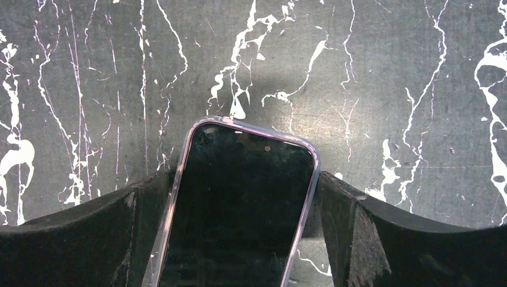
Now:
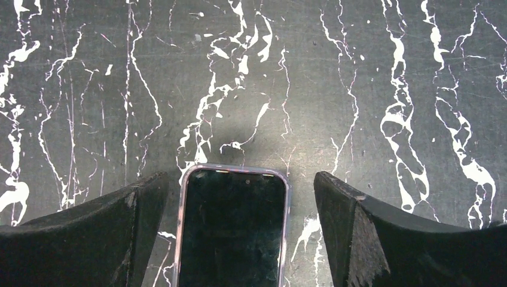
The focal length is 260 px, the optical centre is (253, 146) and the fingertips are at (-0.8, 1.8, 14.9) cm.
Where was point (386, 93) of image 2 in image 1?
[489, 26]
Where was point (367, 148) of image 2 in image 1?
[453, 102]
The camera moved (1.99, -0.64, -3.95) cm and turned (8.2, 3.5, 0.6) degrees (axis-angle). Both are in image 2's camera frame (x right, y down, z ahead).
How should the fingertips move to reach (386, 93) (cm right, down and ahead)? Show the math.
In image 1: (489, 26)
Lens distortion: small
Without the rotation = (489, 26) rotated by (-8.2, -3.5, -0.6) degrees = (450, 71)
Parallax in x = 450 - 386 = 64 px
Pixels from centre = 450 - 253 = 197 px
Depth = (focal length * move right - pixels from centre * move ahead) / parallax = (260 * 1.99 - 197 * (-3.95)) / 64 = (517.4 - (-778.15)) / 64 = 1295.55 / 64 = 20.2 cm
Right of the camera = (x - centre x) * depth / focal length = (386 - 253) * 20.2 / 260 = 10.3 cm
Down from the camera = (y - centre y) * depth / focal length = (93 - 146) * 20.2 / 260 = -4.1 cm
From the fingertips = (right, down, depth) - fingertips = (10.3, -4.1, 20.2) - (-0.8, 1.8, 14.9) = (11.1, -5.9, 5.3) cm
Would closing now pinch that exact spot? no
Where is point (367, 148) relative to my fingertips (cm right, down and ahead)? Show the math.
In image 1: (453, 102)
Lens distortion: small
Without the rotation = (453, 102) rotated by (-8.2, -3.5, -0.6) degrees = (426, 139)
Parallax in x = 426 - 367 = 59 px
Pixels from centre = 426 - 253 = 173 px
Depth = (focal length * move right - pixels from centre * move ahead) / parallax = (260 * 1.99 - 173 * (-3.95)) / 59 = (517.4 - (-683.35)) / 59 = 1200.75 / 59 = 20.4 cm
Right of the camera = (x - centre x) * depth / focal length = (367 - 253) * 20.4 / 260 = 8.9 cm
Down from the camera = (y - centre y) * depth / focal length = (148 - 146) * 20.4 / 260 = 0.2 cm
From the fingertips = (right, down, depth) - fingertips = (8.9, 0.2, 20.4) - (-0.8, 1.8, 14.9) = (9.7, -1.6, 5.5) cm
Would closing now pinch that exact spot? no
